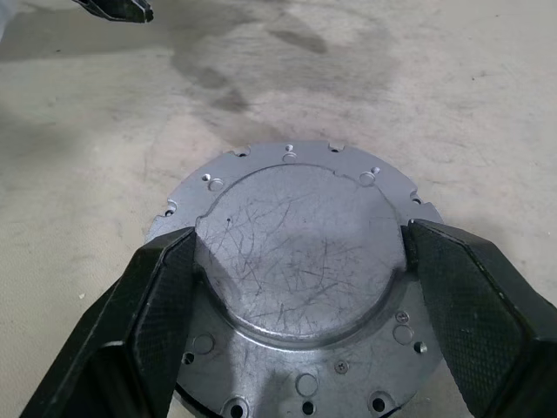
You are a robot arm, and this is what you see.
Compute the depth of the lid at pixel column 300, row 262 in camera coordinates. Answer: 9 cm.
Depth estimate for the surface at column 121, row 282, please. Answer: 7 cm.
What distance is there between the surface at column 204, row 270 and the lid at pixel column 300, row 262? Answer: 3 cm.
